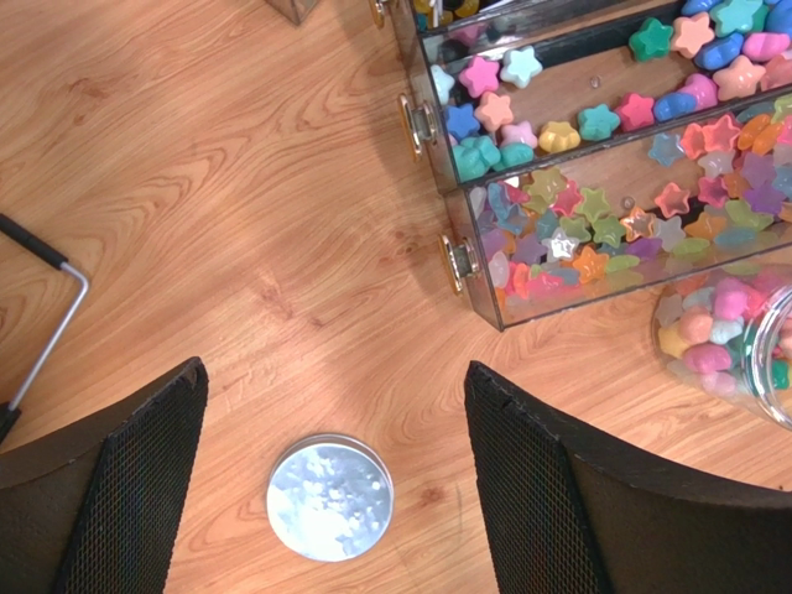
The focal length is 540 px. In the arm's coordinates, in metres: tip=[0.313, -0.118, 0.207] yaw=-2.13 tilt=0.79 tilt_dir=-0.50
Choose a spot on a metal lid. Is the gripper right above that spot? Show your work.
Metal lid: pixel (331, 491)
Spot straight below the gripper: (352, 301)
Offset right in the picture ≈ -0.012 m
Offset up in the picture ≈ -0.126 m
Picture right, in the arm's axes = (cos(yaw), sin(yaw)) = (cos(-2.13), sin(-2.13)) = (-0.531, -0.848)
Picture up, in the arm's axes = (-sin(yaw), cos(yaw)) = (0.848, -0.531)
Move = offset right × picture right + offset up × picture up = -0.012 × (-0.531, -0.848) + (-0.126) × (0.848, -0.531) = (-0.100, 0.077) m
New position = tip + move = (0.313, -0.118) + (-0.100, 0.077) = (0.213, -0.041) m
Length of the move = √((-0.100)² + 0.077²) = 0.126 m
Lined up (within 0.02 m)? 0.126 ≥ 0.02, so no
